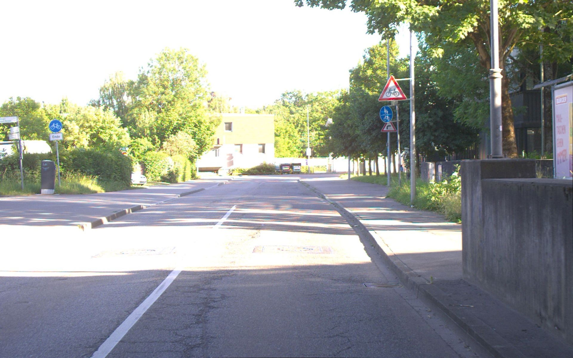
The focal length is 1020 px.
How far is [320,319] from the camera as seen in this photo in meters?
10.3

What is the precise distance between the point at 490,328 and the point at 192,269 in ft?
22.0

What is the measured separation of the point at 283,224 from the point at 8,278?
404 inches

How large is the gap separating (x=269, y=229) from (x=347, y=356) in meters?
14.5

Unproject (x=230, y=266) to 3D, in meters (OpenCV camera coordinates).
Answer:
(-0.80, 1.36, 15.27)

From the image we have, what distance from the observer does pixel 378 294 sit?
1252 cm

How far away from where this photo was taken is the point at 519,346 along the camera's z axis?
7.96 m

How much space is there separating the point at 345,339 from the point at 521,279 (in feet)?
5.63

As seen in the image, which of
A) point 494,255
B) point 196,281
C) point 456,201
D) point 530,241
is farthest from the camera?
point 456,201

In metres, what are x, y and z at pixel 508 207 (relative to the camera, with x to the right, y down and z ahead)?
(2.15, 0.31, 9.84)

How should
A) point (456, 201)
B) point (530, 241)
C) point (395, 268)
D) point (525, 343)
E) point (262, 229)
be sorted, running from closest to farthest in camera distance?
point (525, 343), point (530, 241), point (395, 268), point (262, 229), point (456, 201)

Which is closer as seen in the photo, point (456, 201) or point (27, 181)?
point (456, 201)

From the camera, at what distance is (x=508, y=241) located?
32.5 ft

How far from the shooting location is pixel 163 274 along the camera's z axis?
14365mm

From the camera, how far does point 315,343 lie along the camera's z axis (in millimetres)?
9013

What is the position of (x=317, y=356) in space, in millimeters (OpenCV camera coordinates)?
(271, 1465, 8313)

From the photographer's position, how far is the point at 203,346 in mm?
8771

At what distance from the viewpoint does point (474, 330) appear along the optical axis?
887 cm

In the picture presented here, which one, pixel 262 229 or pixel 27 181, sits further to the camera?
pixel 27 181

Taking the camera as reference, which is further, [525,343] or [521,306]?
[521,306]

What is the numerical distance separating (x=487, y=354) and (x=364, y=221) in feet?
57.6

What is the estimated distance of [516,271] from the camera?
9651 millimetres

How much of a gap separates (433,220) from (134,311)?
1436 cm
